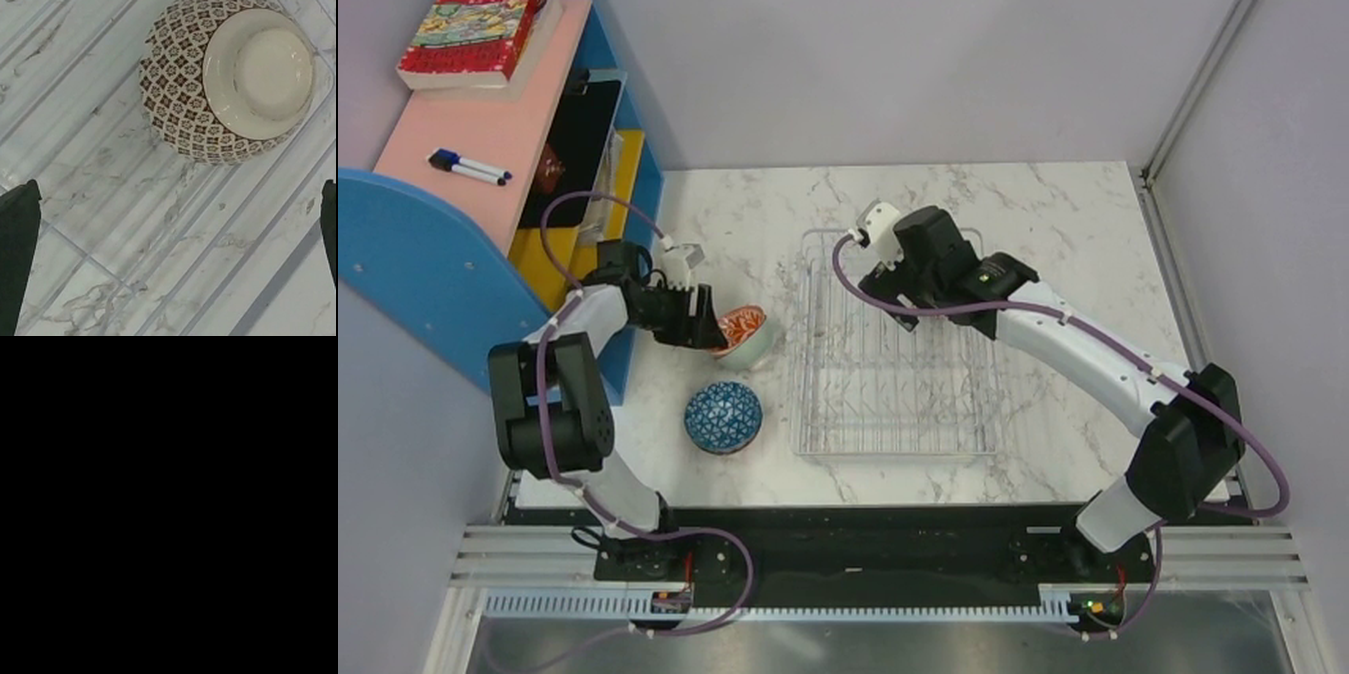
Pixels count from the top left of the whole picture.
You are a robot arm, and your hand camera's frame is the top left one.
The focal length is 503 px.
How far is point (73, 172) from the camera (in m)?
0.324
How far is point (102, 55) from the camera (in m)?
0.323
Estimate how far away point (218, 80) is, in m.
0.269
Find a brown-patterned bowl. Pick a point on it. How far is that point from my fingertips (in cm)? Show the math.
Where the fingertips would meet: at (178, 198), depth ~ 14.9 cm
Brown-patterned bowl: at (226, 76), depth ~ 26.7 cm
Ahead = object depth - fingertip depth = 26.7 - 14.9 = 11.8 cm
Right of the fingertips ~ 2.4 cm
Down from the fingertips ~ -4.8 cm
Total distance = sqrt(ahead**2 + right**2 + down**2) = sqrt(11.8**2 + 2.4**2 + (-4.8)**2) = 13.0 cm
